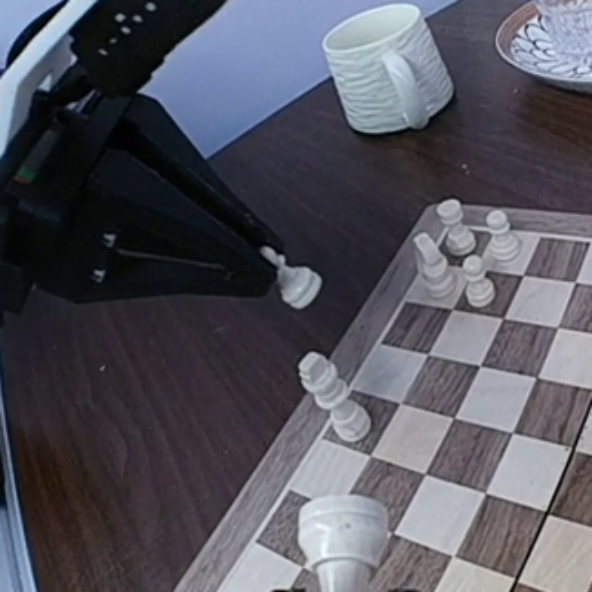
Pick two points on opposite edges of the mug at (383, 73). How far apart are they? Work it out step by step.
Actual size ≈ 9.4 cm
Endpoints: (336, 91), (438, 53)
Size in pixels = √((438 − 336)² + (91 − 53)²) = 109 px
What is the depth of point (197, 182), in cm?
21.2
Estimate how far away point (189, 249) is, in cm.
20.7
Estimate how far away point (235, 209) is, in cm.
22.1
